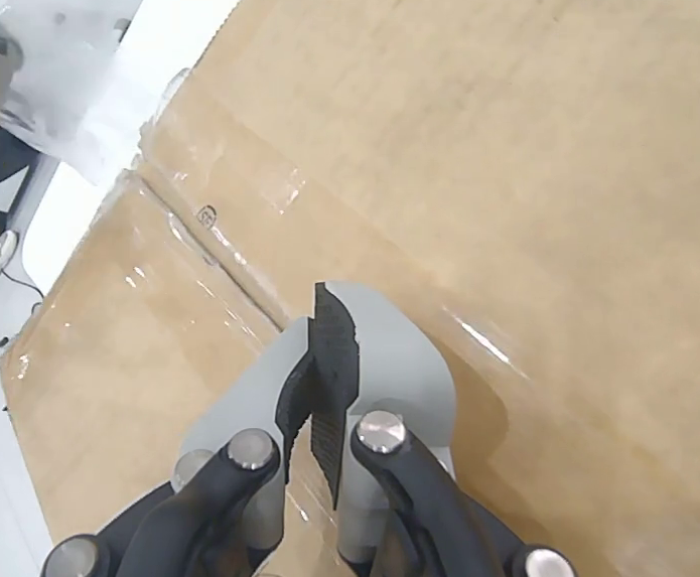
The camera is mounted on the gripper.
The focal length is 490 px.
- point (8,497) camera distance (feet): 4.9
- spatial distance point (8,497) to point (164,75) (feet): 5.4
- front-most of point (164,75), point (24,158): point (164,75)
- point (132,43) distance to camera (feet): 2.0
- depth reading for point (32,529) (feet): 4.6
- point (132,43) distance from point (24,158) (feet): 5.7
